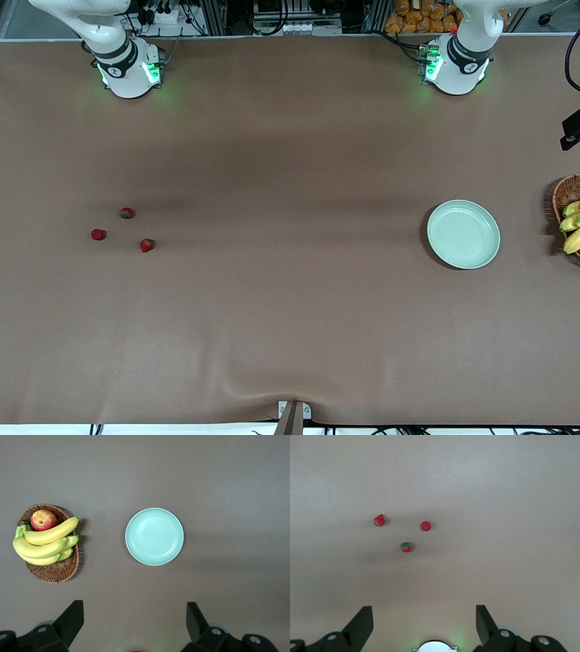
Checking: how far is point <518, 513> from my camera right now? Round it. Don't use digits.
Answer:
fifty-five centimetres
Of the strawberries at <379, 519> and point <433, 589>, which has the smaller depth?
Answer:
the strawberries at <379, 519>
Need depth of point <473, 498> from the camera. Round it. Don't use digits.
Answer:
fifty-four centimetres
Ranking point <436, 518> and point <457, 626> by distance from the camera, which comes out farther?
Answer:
point <457, 626>
